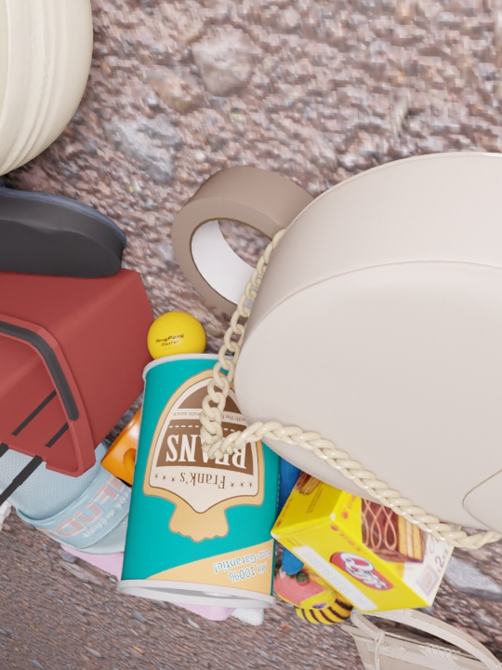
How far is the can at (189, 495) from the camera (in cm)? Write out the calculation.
Opposite edges: (213, 354), (188, 601)
Actual span ~ 16.2 cm
Span in the image = sqrt((213 - 188)**2 + (601 - 354)**2) = 248 px
Focal length ~ 850 px
Distance from the camera = focal length * actual span / span in the image = 850 * 16.2 / 248 = 55.5 cm
